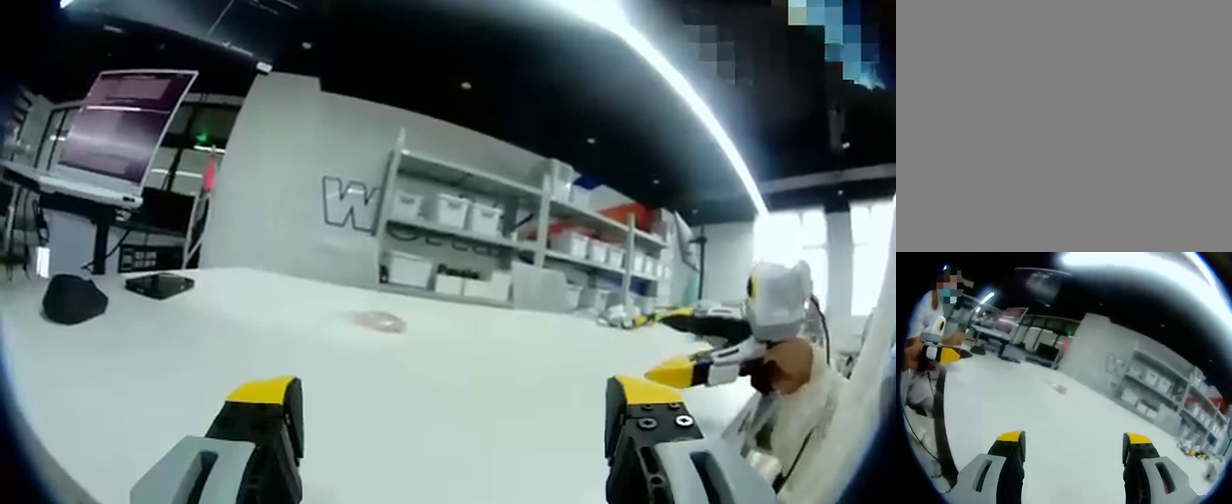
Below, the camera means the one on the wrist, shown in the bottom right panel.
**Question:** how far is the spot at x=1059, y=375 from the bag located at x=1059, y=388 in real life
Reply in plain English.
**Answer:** Measured in 3D, the distance from the bag located at x=1059, y=388 to the spot at x=1059, y=375 is 51cm.

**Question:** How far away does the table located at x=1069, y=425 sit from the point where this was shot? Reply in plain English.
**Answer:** The camera sees the table located at x=1069, y=425 at a depth of 28cm.

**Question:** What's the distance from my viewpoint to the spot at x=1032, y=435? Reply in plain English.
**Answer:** In this image, the depth of the spot at x=1032, y=435 is roughly 18cm.

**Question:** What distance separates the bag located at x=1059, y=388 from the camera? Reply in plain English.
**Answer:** The camera is separated from the bag located at x=1059, y=388 by 54cm.

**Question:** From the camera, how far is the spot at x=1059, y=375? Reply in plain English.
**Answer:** The z-distance from the camera to the spot at x=1059, y=375 is 104cm.

